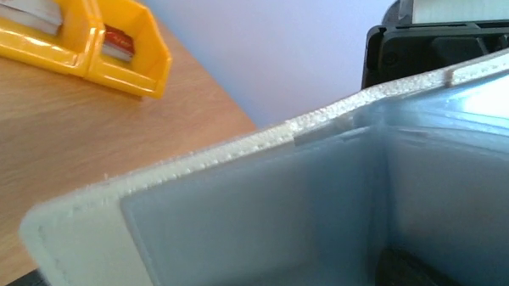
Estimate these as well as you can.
Question: In the approach direction, what's the distance between the fingertips and the yellow bin seen at (63, 53)? No need to be exact.
Answer: 35 centimetres

Question: The yellow bin seen at (63, 53), relative to the gripper: left side or right side?
Answer: left

